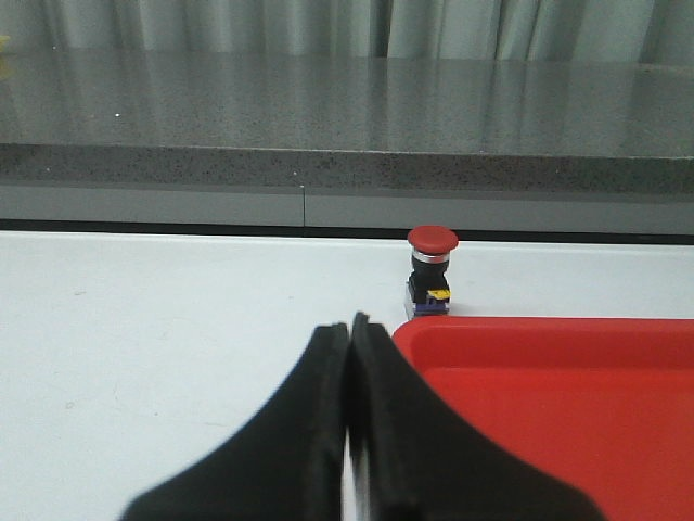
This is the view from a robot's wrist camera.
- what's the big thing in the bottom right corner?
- a red plastic tray or bin
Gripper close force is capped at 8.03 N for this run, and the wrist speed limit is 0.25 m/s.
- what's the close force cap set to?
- 8.03 N
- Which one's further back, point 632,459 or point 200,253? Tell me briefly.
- Point 200,253 lies farther out.
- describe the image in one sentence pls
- Dark gripper fingers reach over a white table with a red tray at the right and a small red-topped figure just behind it, with a speckled stone ledge and a pale curtain in the background.
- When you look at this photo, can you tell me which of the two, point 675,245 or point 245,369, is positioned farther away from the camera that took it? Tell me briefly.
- The farther one is point 675,245.
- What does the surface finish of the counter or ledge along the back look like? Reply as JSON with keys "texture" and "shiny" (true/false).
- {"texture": "speckled, granite-like", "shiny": true}
